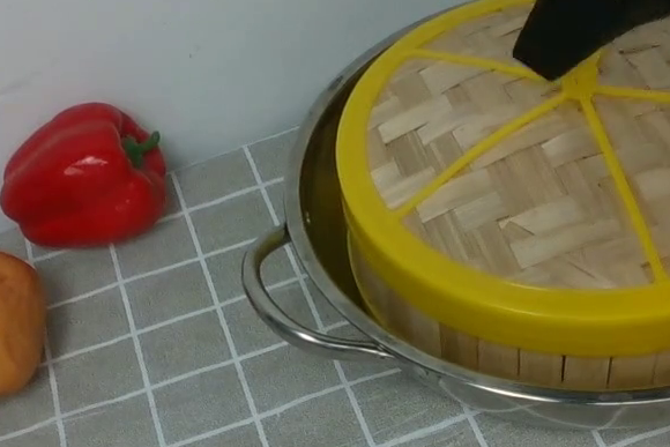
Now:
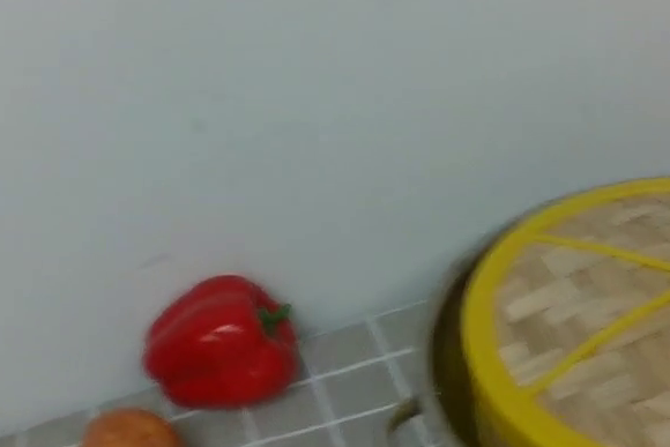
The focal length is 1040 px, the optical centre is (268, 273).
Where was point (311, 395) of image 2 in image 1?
[182, 229]
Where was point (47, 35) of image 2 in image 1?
out of view
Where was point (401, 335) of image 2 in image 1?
[273, 160]
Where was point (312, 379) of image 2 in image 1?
[183, 212]
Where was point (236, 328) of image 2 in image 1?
[99, 160]
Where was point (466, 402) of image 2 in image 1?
[333, 229]
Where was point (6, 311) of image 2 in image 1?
out of view
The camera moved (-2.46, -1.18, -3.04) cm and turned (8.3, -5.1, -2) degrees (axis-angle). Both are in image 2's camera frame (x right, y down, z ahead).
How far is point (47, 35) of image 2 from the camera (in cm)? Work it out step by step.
In image 1: out of view, so can't triangulate
Depth by eye: about 52.1 cm
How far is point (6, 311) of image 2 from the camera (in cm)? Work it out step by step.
In image 1: out of view, so can't triangulate
Depth by eye: about 61.1 cm
